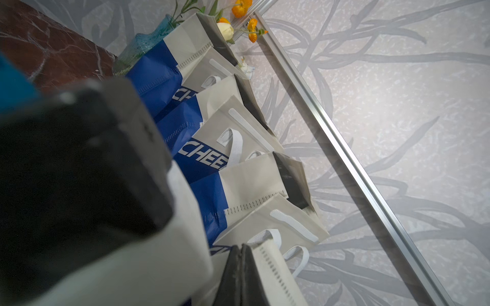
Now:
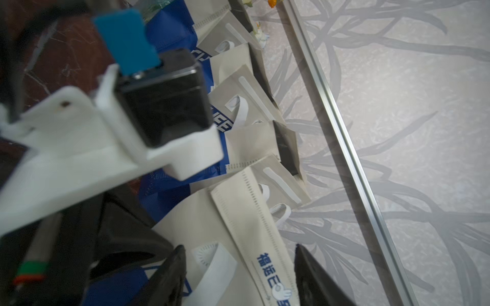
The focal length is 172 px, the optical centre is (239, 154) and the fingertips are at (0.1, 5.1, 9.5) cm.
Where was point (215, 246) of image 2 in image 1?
out of view
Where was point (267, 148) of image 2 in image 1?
[271, 184]
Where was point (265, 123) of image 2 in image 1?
[264, 156]
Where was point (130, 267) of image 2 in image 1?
out of view
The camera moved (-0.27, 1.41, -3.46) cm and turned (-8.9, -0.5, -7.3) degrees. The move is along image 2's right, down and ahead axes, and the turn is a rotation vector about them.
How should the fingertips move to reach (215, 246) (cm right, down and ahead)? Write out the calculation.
In image 1: out of view, so can't triangulate
Depth ≈ 14.1 cm
Right of the camera ≈ -2.0 cm
Down from the camera ≈ 7.0 cm
Offset = (right, down, depth) - fingertips = (-2.0, 7.0, 14.1) - (0.1, 5.1, 9.5) = (-2.1, 1.9, 4.6) cm
Would closing now pinch that exact spot? no
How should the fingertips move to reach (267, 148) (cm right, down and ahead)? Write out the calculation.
In image 1: (271, 184)
Lens distortion: small, but non-square pixels can throw off triangulation
Depth ≈ 25.4 cm
Right of the camera = (x - centre x) · depth / focal length = (267 - 239) · 25.4 / 172 = 4.1 cm
Down from the camera = (y - centre y) · depth / focal length = (148 - 154) · 25.4 / 172 = -0.9 cm
Offset = (right, down, depth) - fingertips = (4.1, -0.9, 25.4) - (0.1, 5.1, 9.5) = (4.0, -6.0, 15.9) cm
Would closing now pinch that exact spot? no
